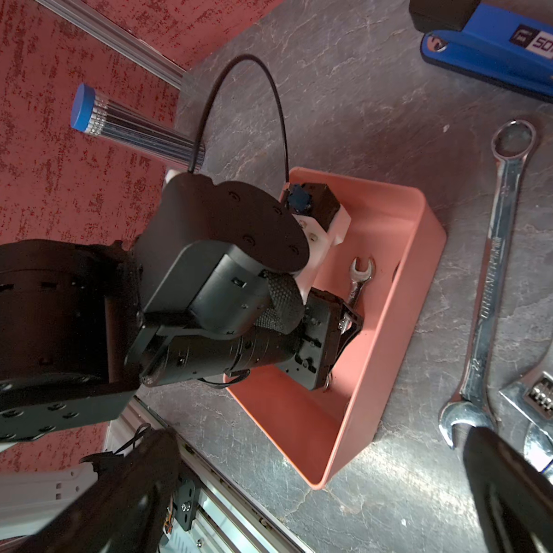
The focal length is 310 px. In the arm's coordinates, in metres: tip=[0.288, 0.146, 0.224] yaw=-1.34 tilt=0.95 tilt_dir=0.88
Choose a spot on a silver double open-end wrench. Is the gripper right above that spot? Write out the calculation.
Silver double open-end wrench: at (467, 409)
Spot straight below the gripper: (486, 391)
Gap right in the picture ≈ -0.016 m
Gap up in the picture ≈ -0.014 m
Picture right, in the arm's axes = (cos(yaw), sin(yaw)) = (cos(-1.34), sin(-1.34)) = (0.229, -0.973)
Picture up, in the arm's axes = (-sin(yaw), cos(yaw)) = (0.973, 0.229)
Move = gap right * picture right + gap up * picture up = -0.016 * (0.229, -0.973) + (-0.014) * (0.973, 0.229) = (-0.017, 0.012) m
Goal = tip + move = (0.288, 0.146) + (-0.017, 0.012) = (0.271, 0.158) m
Distance to move = sqrt((-0.017)^2 + 0.012^2) = 0.021 m
Lined up (within 0.02 m)? 0.021 >= 0.02, so no
